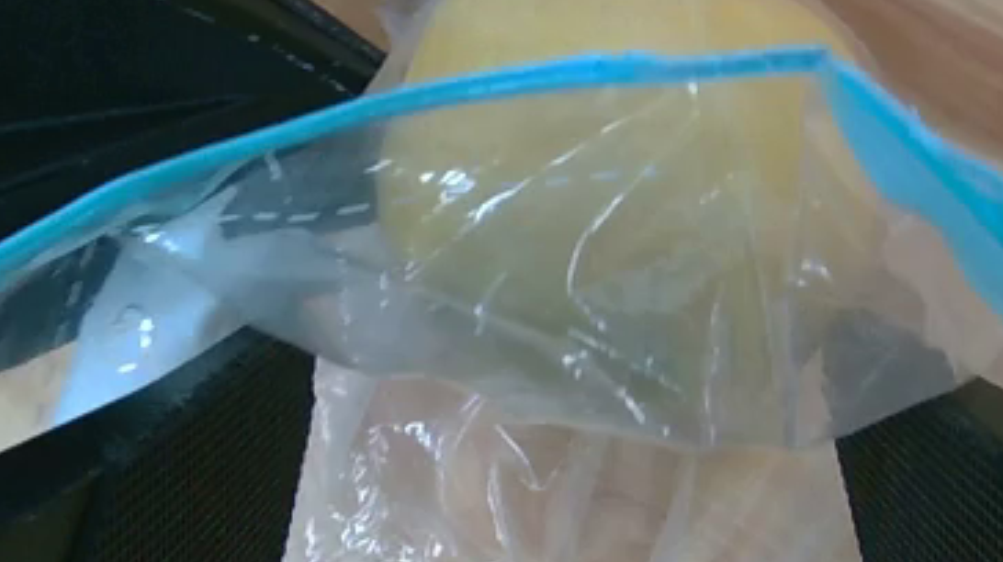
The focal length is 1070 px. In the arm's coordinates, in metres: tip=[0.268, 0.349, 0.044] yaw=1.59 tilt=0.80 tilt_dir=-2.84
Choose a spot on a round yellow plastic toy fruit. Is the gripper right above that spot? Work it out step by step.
Round yellow plastic toy fruit: at (648, 246)
Going straight down, the gripper lands at: (569, 345)
Error right in the image ≈ 0.016 m
Error up in the image ≈ 0.019 m
Image right, in the arm's axes = (cos(yaw), sin(yaw)) = (cos(1.59), sin(1.59)) = (-0.019, 1.000)
Image up, in the arm's axes = (-sin(yaw), cos(yaw)) = (-1.000, -0.019)
Move = error right × image right + error up × image up = 0.016 × (-0.019, 1.000) + 0.019 × (-1.000, -0.019) = (-0.019, 0.016) m
Goal = tip + move = (0.268, 0.349) + (-0.019, 0.016) = (0.249, 0.365) m
Distance to move = √((-0.019)² + 0.016²) = 0.025 m
Lined up (within 0.02 m)? 0.025 ≥ 0.02, so no
